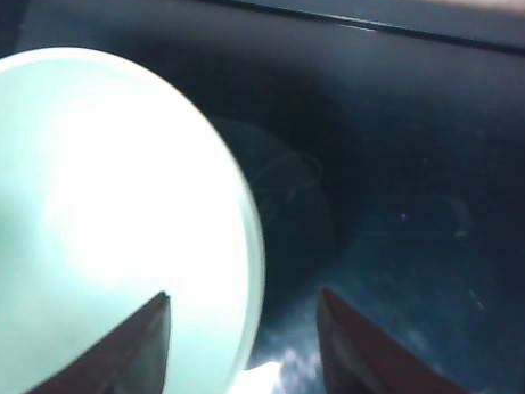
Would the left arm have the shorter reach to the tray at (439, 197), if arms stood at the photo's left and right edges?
No
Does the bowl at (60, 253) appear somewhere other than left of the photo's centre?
No
